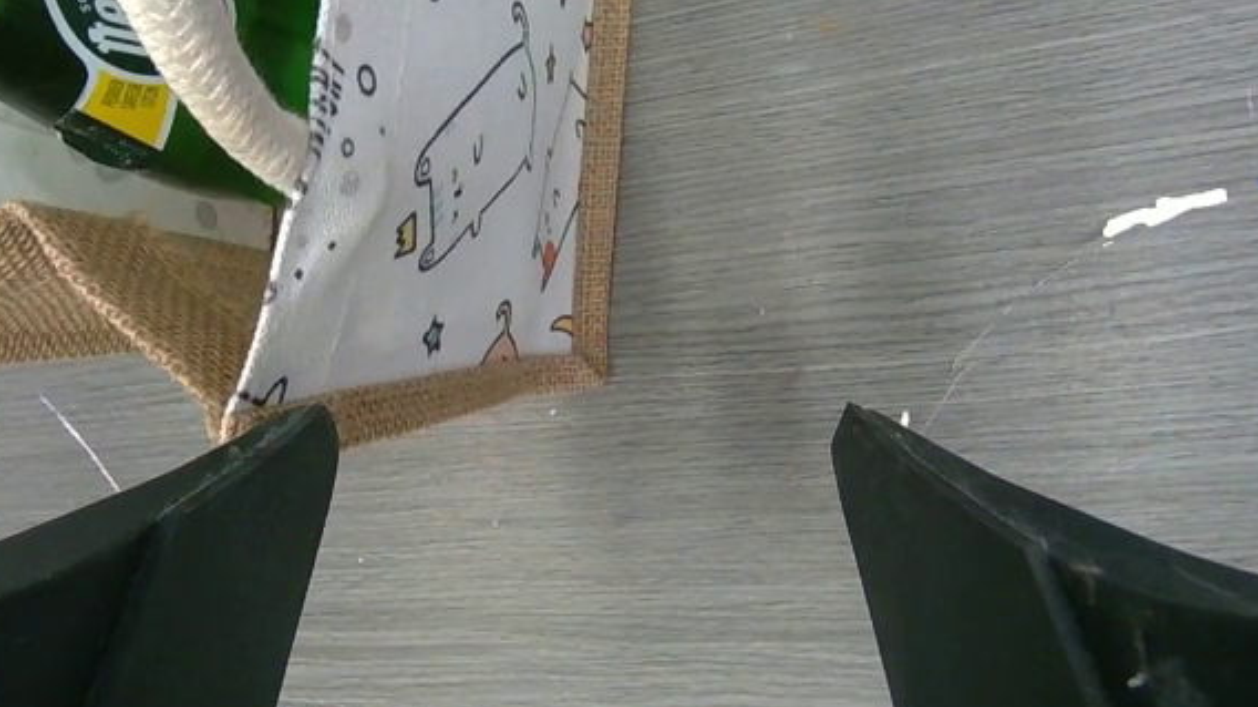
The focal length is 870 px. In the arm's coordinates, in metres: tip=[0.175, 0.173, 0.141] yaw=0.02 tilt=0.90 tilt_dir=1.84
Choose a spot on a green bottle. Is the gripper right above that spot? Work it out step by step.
Green bottle: pixel (9, 5)
Spot straight below the gripper: (715, 373)
Error right in the picture ~ -0.124 m
Error up in the picture ~ 0.085 m
Picture right, in the arm's axes = (cos(yaw), sin(yaw)) = (cos(0.02), sin(0.02)) = (1.000, 0.020)
Picture up, in the arm's axes = (-sin(yaw), cos(yaw)) = (-0.020, 1.000)
Move = error right * picture right + error up * picture up = -0.124 * (1.000, 0.020) + 0.085 * (-0.020, 1.000) = (-0.126, 0.083) m
Target = tip + move = (0.175, 0.173) + (-0.126, 0.083) = (0.049, 0.256) m
Distance to move = sqrt((-0.126)**2 + 0.083**2) = 0.151 m
Lined up (within 0.02 m)? 0.151 >= 0.02, so no
